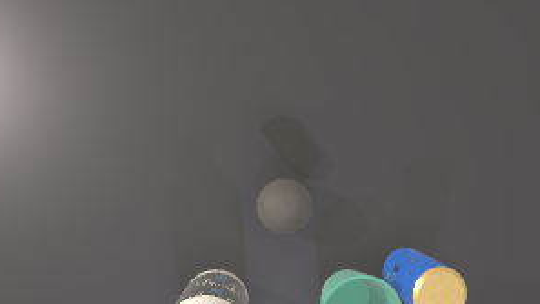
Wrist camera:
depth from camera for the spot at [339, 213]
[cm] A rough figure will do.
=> 60 centimetres
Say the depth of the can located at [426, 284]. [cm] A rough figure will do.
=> 47 centimetres
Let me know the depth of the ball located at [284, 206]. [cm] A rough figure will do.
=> 55 centimetres
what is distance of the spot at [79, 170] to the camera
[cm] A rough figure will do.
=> 60 centimetres
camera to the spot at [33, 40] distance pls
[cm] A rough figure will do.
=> 61 centimetres
